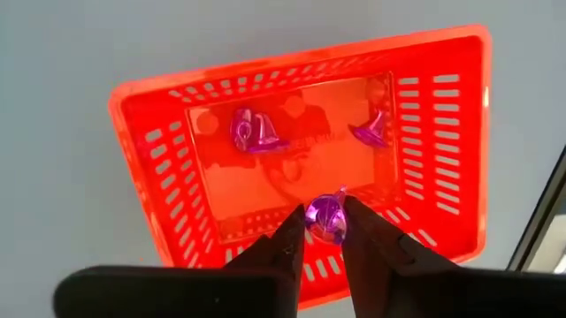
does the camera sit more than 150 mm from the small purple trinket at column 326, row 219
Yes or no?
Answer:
No.
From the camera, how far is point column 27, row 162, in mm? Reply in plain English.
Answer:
The camera is 149 mm from point column 27, row 162.
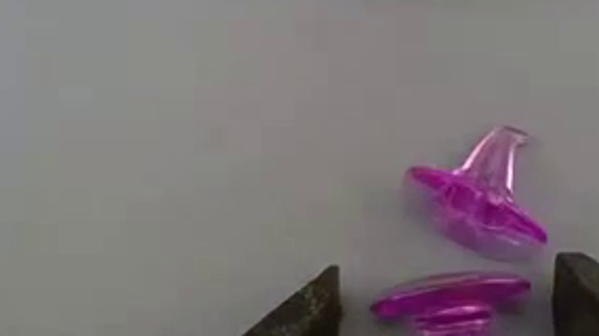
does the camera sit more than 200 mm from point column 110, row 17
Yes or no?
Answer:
No.
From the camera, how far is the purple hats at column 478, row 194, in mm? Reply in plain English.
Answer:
The camera is 111 mm from the purple hats at column 478, row 194.
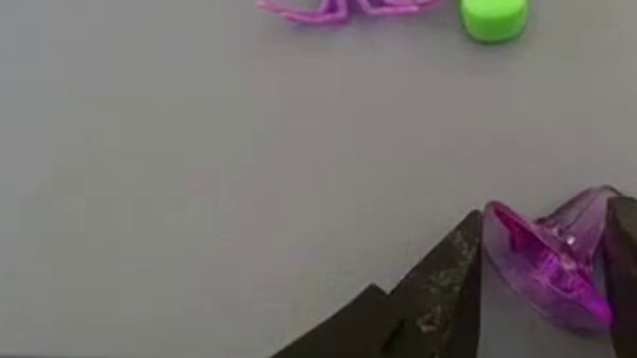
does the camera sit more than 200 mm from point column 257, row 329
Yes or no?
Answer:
No.
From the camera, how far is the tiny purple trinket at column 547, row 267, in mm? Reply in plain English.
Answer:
The camera is 97 mm from the tiny purple trinket at column 547, row 267.
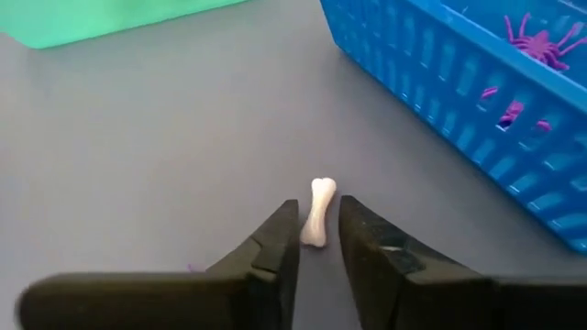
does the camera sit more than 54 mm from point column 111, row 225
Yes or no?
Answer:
Yes.
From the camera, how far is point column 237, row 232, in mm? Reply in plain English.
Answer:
The camera is 100 mm from point column 237, row 232.
